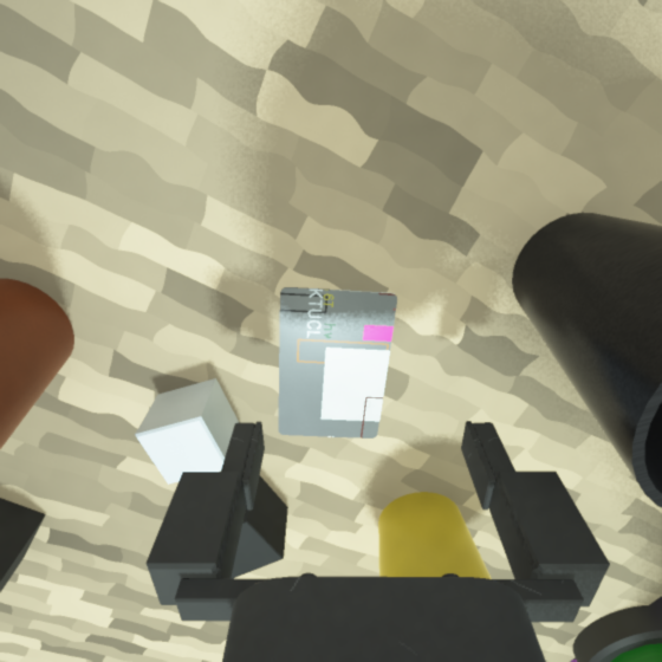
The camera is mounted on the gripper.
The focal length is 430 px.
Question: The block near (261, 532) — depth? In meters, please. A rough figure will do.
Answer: 0.22

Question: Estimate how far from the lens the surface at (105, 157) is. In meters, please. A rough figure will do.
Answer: 0.17

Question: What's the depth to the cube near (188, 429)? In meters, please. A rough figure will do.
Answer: 0.19

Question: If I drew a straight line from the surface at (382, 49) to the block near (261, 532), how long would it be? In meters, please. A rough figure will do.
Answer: 0.22

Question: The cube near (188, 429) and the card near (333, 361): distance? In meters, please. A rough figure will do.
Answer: 0.07

